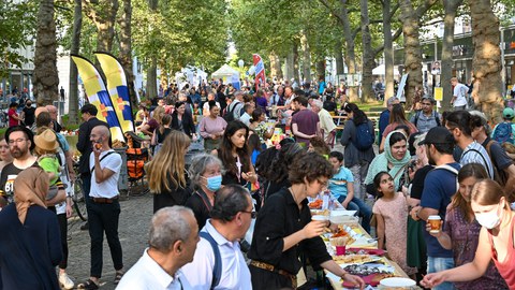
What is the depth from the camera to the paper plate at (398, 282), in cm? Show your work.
Edge pixels: (379, 281), (415, 281)
Real span parallel to the image plane ≈ 26.6 cm
Apparent span = 415 - 379 = 36 px
Focal length ≈ 790 px
Distance = focal length × real span / apparent span = 790 × 26.6 / 36 = 583.7 cm
